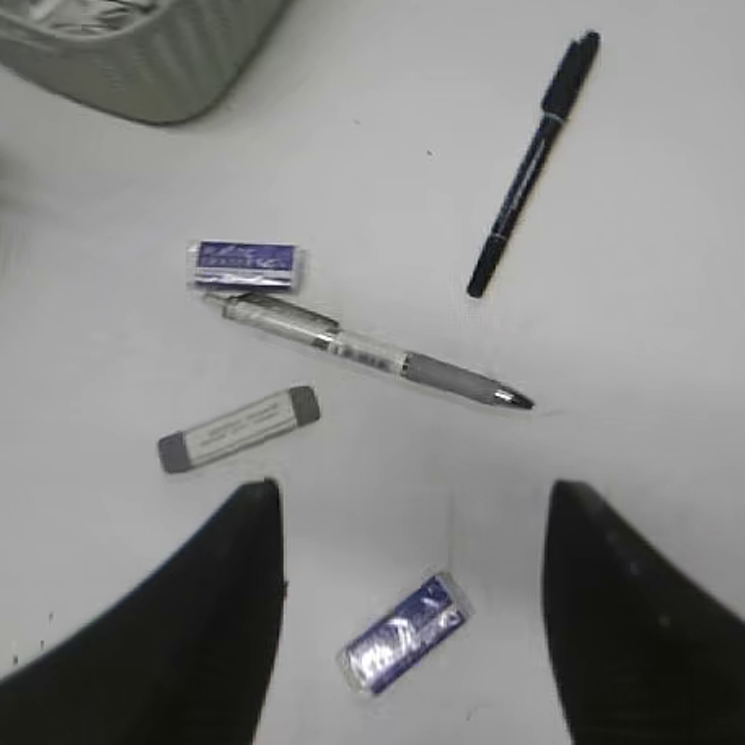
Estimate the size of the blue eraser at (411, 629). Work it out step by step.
Actual size ≈ 5.5 cm
Opposite edges: (347, 682), (458, 591)
Size in the image = √((458 - 347)² + (682 - 591)²) = 144 px
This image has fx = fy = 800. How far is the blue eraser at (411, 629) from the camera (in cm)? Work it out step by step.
Distance from the camera = focal length × actual size / size in the image = 800 × 5.5 / 144 = 30.6 cm
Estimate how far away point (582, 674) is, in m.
0.099
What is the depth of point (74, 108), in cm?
39.3
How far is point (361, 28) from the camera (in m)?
0.397
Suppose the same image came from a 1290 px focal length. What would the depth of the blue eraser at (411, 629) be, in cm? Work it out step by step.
Distance from the camera = focal length × actual size / size in the image = 1290 × 5.5 / 144 = 49.3 cm
